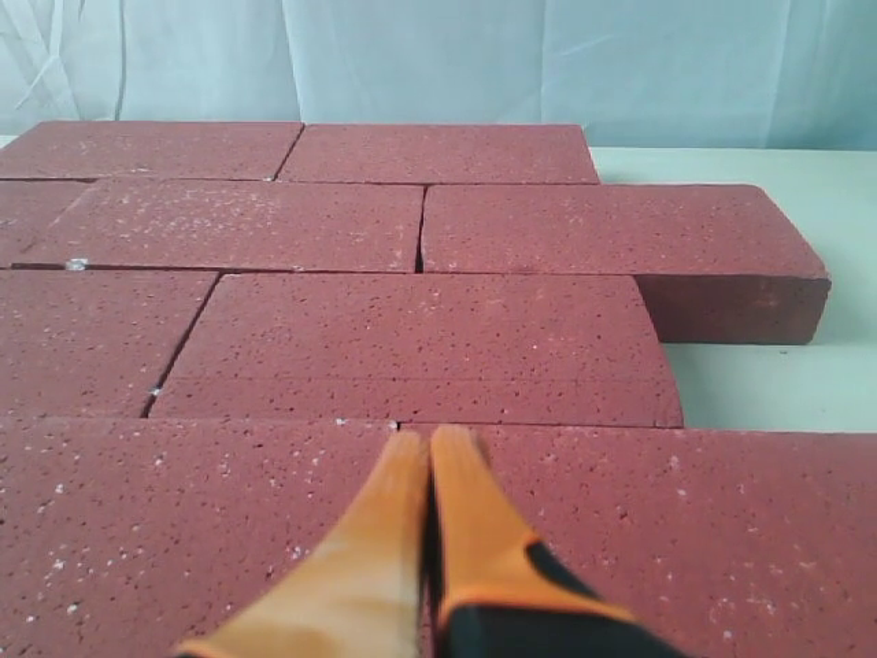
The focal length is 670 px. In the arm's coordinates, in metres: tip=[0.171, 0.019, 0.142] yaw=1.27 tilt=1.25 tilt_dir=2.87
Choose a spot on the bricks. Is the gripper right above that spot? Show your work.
Bricks: pixel (413, 344)
Where the gripper would land: below the picture
Offset right in the picture ≈ -0.017 m
Offset up in the picture ≈ 0.175 m
Picture right, in the arm's axes = (cos(yaw), sin(yaw)) = (cos(1.27), sin(1.27)) = (0.296, 0.955)
Picture up, in the arm's axes = (-sin(yaw), cos(yaw)) = (-0.955, 0.296)
Move = offset right × picture right + offset up × picture up = -0.017 × (0.296, 0.955) + 0.175 × (-0.955, 0.296) = (-0.172, 0.036) m
New position = tip + move = (0.171, 0.019) + (-0.172, 0.036) = (-0.001, 0.055) m
Distance to move = √((-0.172)² + 0.036²) = 0.176 m
Lined up (within 0.02 m)? 0.176 ≥ 0.02, so no
